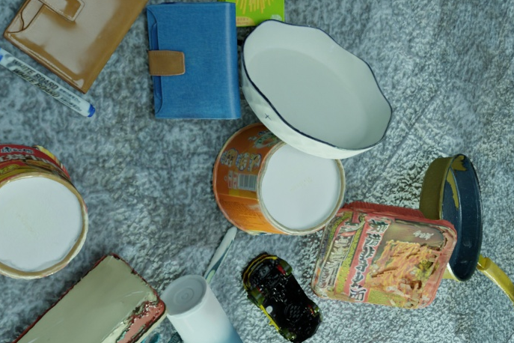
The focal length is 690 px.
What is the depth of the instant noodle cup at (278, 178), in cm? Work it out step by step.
Edges: (212, 178), (345, 178)
True size: about 16.8 cm
Apparent size = 345 - 212 = 133 px
Distance from the camera = focal length * true size / apparent size = 690 * 16.8 / 133 = 87.2 cm
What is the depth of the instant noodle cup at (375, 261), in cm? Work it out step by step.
Edges: (321, 245), (447, 264)
True size: about 18.2 cm
Apparent size = sqrt((447 - 321)^2 + (264 - 245)^2) = 127 px
Distance from the camera = focal length * true size / apparent size = 690 * 18.2 / 127 = 98.9 cm
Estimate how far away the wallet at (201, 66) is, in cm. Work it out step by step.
Edges: (193, 2), (193, 118)
True size: about 13.3 cm
Apparent size = 118 - 2 = 116 px
Distance from the camera = focal length * true size / apparent size = 690 * 13.3 / 116 = 79.1 cm
